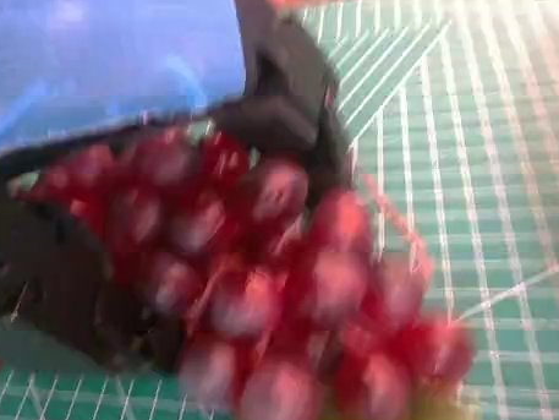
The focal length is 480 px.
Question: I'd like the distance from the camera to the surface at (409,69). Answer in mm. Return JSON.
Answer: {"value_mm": 226}

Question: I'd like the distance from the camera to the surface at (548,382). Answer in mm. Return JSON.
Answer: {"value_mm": 124}

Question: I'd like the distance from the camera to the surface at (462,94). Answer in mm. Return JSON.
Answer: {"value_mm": 205}

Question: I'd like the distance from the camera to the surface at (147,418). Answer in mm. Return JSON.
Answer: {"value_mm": 136}

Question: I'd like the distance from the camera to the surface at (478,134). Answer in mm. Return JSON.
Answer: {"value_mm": 188}

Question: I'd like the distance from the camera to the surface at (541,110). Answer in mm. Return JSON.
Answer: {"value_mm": 190}

